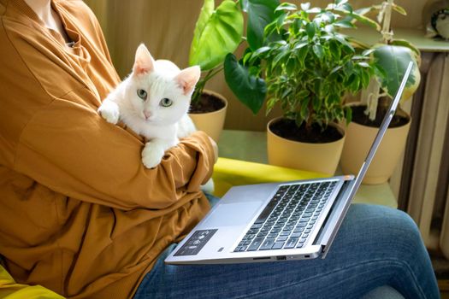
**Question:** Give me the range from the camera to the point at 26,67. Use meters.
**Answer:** 1.27 m.

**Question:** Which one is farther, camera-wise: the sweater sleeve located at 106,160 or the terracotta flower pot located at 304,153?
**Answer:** The terracotta flower pot.

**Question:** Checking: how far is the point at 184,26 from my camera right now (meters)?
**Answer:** 2.01 m.

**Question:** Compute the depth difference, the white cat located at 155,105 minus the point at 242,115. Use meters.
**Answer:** -0.70 m.

